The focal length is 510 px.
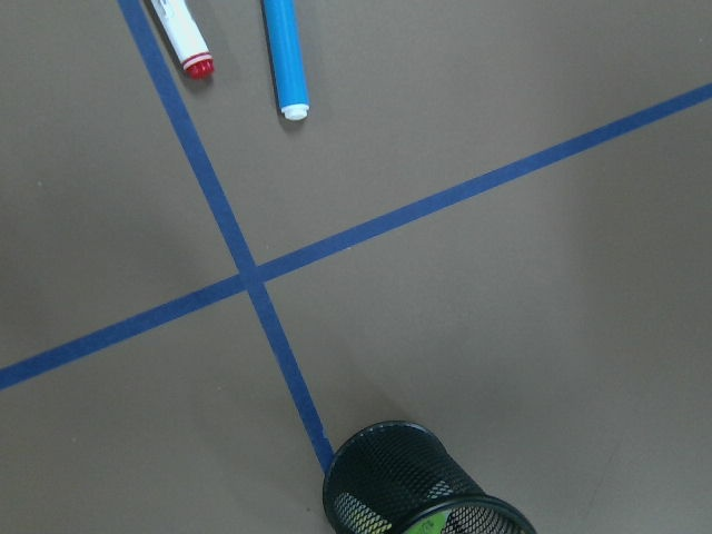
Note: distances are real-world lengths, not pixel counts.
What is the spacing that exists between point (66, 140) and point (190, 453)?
0.179 meters

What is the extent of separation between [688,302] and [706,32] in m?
0.183

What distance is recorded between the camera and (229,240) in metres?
0.282

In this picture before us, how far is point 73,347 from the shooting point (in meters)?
0.268

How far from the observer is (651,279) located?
1.153ft

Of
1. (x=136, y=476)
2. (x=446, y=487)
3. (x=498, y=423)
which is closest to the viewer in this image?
(x=446, y=487)

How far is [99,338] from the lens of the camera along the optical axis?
0.889 ft

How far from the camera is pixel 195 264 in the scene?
0.915 ft

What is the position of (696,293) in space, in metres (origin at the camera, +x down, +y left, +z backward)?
(0.020, -0.241, -0.362)

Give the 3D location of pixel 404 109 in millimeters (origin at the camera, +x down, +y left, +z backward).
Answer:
(-90, -28, -298)

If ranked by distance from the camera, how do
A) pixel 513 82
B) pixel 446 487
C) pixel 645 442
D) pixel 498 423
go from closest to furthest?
1. pixel 446 487
2. pixel 513 82
3. pixel 498 423
4. pixel 645 442

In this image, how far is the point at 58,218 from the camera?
0.856ft

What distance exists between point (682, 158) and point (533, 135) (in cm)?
11.5

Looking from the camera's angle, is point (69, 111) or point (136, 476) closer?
point (69, 111)

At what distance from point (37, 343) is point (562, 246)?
310 millimetres

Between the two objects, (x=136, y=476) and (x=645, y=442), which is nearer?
(x=136, y=476)

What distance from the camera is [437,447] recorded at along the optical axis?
0.997 ft

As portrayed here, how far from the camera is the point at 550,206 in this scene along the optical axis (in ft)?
1.073

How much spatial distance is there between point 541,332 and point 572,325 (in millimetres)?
23

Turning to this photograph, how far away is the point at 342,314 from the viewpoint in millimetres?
302

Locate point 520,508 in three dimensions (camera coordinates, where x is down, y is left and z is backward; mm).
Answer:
(164, -110, -344)

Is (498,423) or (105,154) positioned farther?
(498,423)

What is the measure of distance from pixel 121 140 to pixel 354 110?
0.125 m
